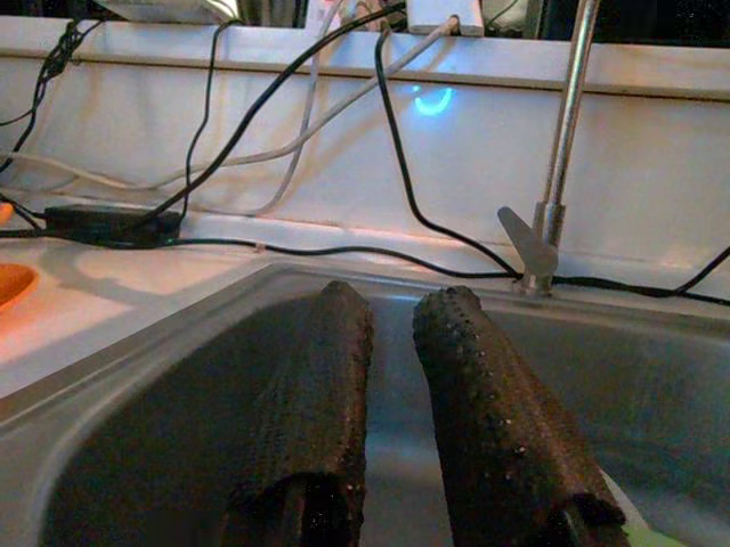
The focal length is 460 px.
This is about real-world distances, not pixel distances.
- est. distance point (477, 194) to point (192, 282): 31.1 cm.
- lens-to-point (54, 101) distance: 57.5 cm.
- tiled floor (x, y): Tiled floor not visible.
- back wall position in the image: (394, 301)
